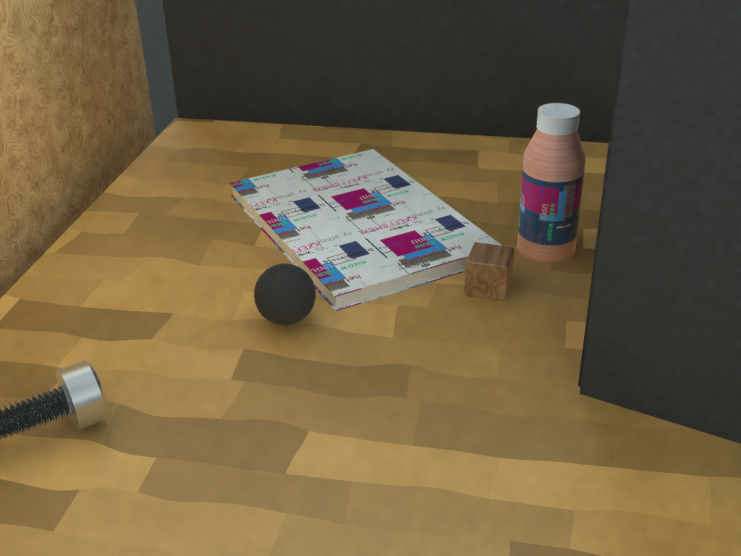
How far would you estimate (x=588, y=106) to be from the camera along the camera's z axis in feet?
3.02

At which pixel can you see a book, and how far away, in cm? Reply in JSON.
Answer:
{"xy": [359, 226], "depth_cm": 73.9}

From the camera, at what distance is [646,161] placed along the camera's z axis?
0.48m

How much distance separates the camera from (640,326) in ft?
1.75

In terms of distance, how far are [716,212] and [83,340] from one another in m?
0.41

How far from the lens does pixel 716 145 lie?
46.1 centimetres

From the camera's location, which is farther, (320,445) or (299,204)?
(299,204)

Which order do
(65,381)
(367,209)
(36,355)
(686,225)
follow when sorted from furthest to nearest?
(367,209), (36,355), (65,381), (686,225)

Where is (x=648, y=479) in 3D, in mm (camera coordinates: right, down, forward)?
(154, 112, 513)

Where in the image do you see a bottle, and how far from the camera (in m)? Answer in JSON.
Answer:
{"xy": [551, 186], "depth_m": 0.679}

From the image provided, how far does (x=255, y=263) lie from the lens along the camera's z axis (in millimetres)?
720

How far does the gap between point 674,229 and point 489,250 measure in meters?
0.19

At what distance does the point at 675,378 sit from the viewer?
1.763 ft

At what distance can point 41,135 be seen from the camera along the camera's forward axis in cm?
78.0

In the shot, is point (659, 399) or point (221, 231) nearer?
point (659, 399)

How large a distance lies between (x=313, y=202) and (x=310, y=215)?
0.077 feet

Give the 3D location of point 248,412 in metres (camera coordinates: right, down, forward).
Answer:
(-0.075, 0.082, 0.568)

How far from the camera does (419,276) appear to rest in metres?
0.69

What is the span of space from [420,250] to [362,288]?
0.219 ft
